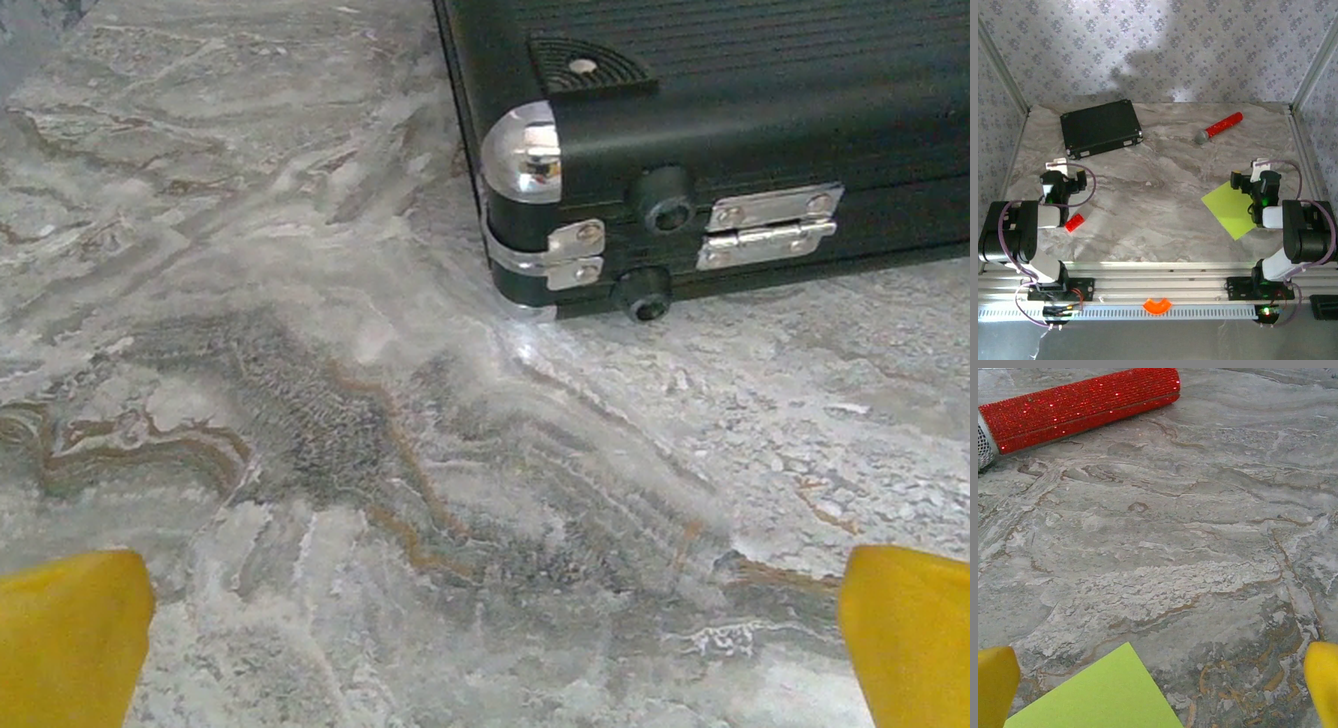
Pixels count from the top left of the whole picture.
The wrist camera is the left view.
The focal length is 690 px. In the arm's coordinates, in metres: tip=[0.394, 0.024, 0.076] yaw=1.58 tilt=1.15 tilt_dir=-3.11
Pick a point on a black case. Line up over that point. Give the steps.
Black case: pixel (756, 48)
Spot straight below the gripper: (501, 692)
Gap right in the picture ≈ 0.062 m
Gap up in the picture ≈ 0.121 m
Picture right, in the arm's axes = (cos(yaw), sin(yaw)) = (cos(1.58), sin(1.58)) = (-0.009, 1.000)
Picture up, in the arm's axes = (-sin(yaw), cos(yaw)) = (-1.000, -0.009)
Move = gap right × picture right + gap up × picture up = 0.062 × (-0.009, 1.000) + 0.121 × (-1.000, -0.009) = (-0.122, 0.061) m
Target = tip + move = (0.394, 0.024) + (-0.122, 0.061) = (0.272, 0.085) m
Distance to move = √((-0.122)² + 0.061²) = 0.136 m
Lined up already (within 0.02 m)? 0.136 ≥ 0.02, so no
